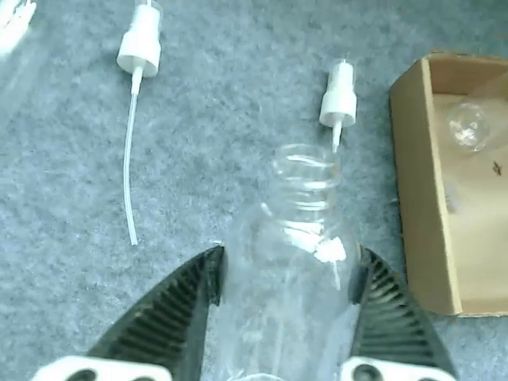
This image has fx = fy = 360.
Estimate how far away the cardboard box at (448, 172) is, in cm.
21.4
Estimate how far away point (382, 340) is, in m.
0.086
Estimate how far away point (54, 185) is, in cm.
20.2
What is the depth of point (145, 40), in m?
0.209
